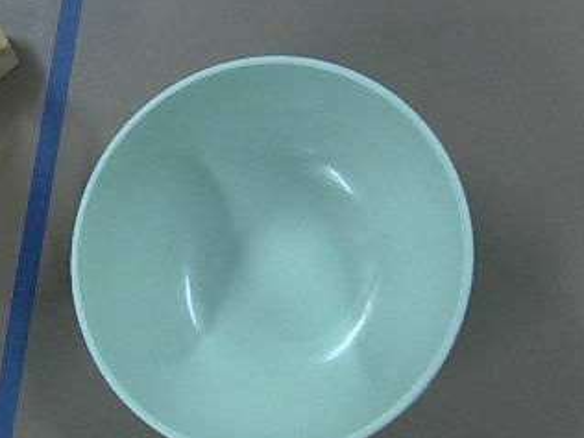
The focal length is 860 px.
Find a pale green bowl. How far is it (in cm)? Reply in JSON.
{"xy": [274, 250], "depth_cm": 33.5}
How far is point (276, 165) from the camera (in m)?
0.33
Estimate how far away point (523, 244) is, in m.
0.32
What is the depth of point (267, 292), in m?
0.33
